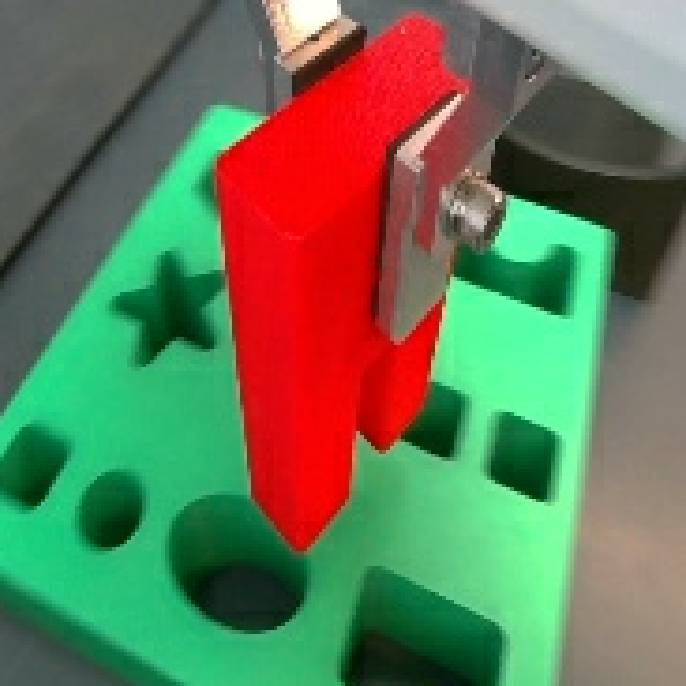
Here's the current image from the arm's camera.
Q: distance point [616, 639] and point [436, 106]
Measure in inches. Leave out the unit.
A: 8.1
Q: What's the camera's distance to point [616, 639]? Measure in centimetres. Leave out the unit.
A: 25.1
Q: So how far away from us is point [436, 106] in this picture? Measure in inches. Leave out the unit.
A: 5.0
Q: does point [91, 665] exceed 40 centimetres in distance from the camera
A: nope
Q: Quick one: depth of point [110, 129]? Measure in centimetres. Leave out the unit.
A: 41.8
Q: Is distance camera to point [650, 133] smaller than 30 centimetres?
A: nope
